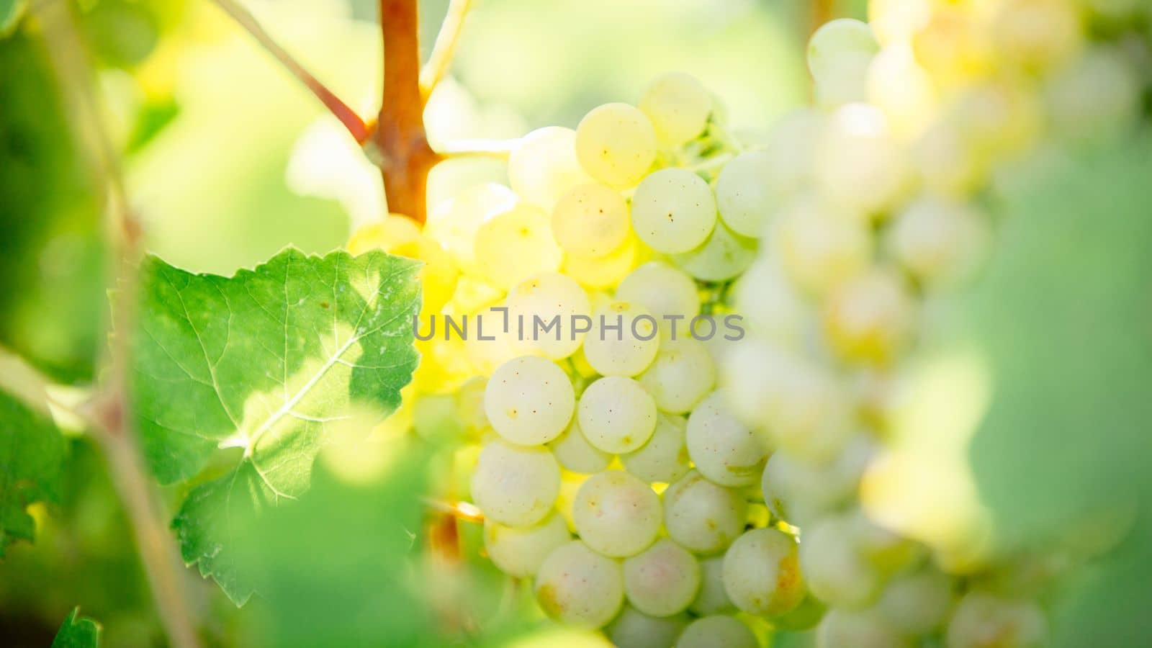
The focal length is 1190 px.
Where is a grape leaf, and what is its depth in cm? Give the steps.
Location: (263, 379)
Edge pixels: (173, 525), (374, 251)
Apparent size = sqrt((374 - 173)**2 + (525 - 251)**2) = 340 px
Physical size ~ 5.3 cm
Depth = focal length * physical size / apparent size = 1190 * 5.3 / 340 = 18.6 cm
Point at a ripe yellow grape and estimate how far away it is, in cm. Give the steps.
Location: (516, 245)
Edge pixels: (478, 268), (551, 226)
Apparent size = sqrt((551 - 478)**2 + (268 - 226)**2) = 84 px
Physical size ~ 1.4 cm
Depth = focal length * physical size / apparent size = 1190 * 1.4 / 84 = 19.8 cm
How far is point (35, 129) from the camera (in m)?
0.251
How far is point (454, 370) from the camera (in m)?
0.214
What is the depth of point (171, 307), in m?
0.186
